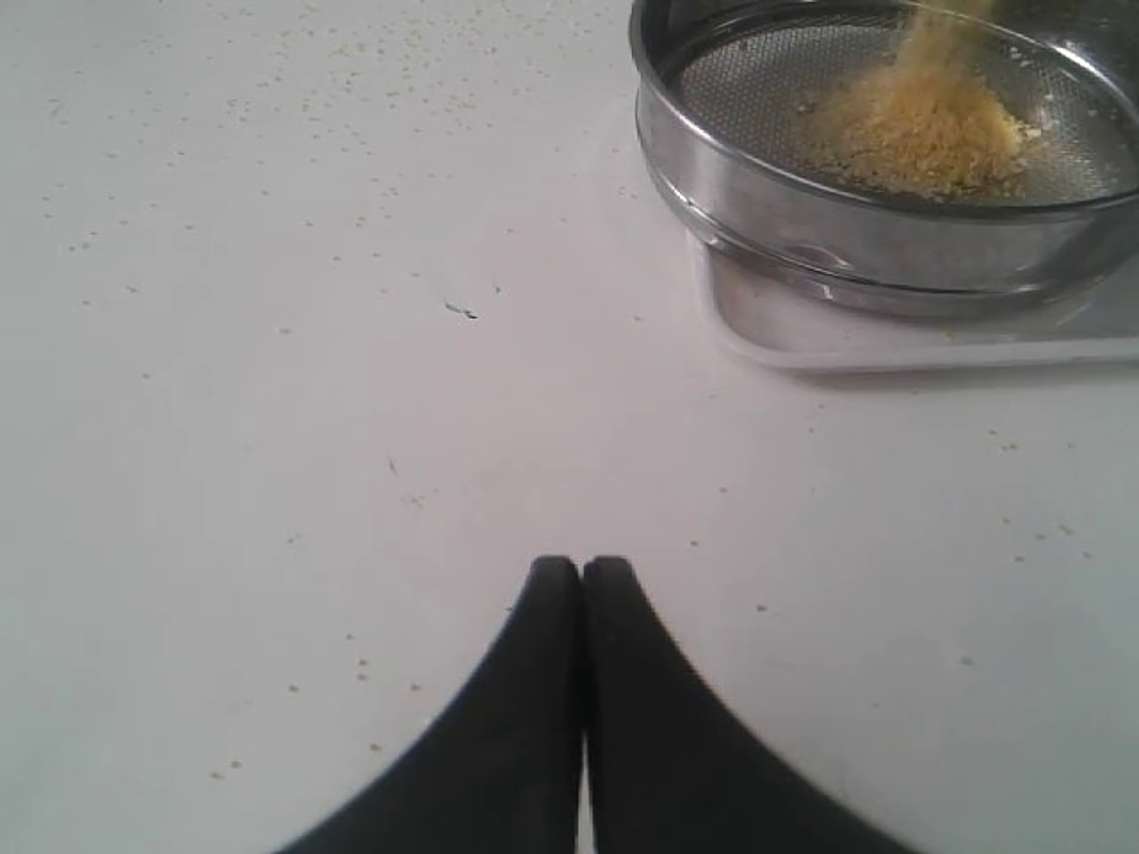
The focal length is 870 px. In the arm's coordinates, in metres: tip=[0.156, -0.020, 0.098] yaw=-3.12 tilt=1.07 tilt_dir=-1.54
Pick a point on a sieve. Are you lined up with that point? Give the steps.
Sieve: at (837, 233)
Going straight down, the gripper lands at: (580, 837)
Error right in the picture ≈ 0.081 m
Error up in the picture ≈ 0.160 m
Picture right, in the arm's axes = (cos(yaw), sin(yaw)) = (cos(-3.12), sin(-3.12)) = (-1.000, -0.022)
Picture up, in the arm's axes = (-sin(yaw), cos(yaw)) = (0.022, -1.000)
Move = error right · picture right + error up · picture up = 0.081 · (-1.000, -0.022) + 0.160 · (0.022, -1.000) = (-0.077, -0.162) m
Goal = tip + move = (0.156, -0.020) + (-0.077, -0.162) = (0.079, -0.182) m
Length of the move = √((-0.077)² + (-0.162)²) = 0.179 m
Lined up (within 0.02 m)? 0.179 ≥ 0.02, so no
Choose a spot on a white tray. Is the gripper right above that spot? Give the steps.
White tray: at (890, 331)
Going straight down, the gripper lands at: (580, 837)
Error right in the picture ≈ 0.108 m
Error up in the picture ≈ 0.158 m
Picture right, in the arm's axes = (cos(yaw), sin(yaw)) = (cos(-3.12), sin(-3.12)) = (-1.000, -0.022)
Picture up, in the arm's axes = (-sin(yaw), cos(yaw)) = (0.022, -1.000)
Move = error right · picture right + error up · picture up = 0.108 · (-1.000, -0.022) + 0.158 · (0.022, -1.000) = (-0.105, -0.160) m
Goal = tip + move = (0.156, -0.020) + (-0.105, -0.160) = (0.051, -0.180) m
Length of the move = √((-0.105)² + (-0.160)²) = 0.191 m
Lined up (within 0.02 m)? 0.191 ≥ 0.02, so no
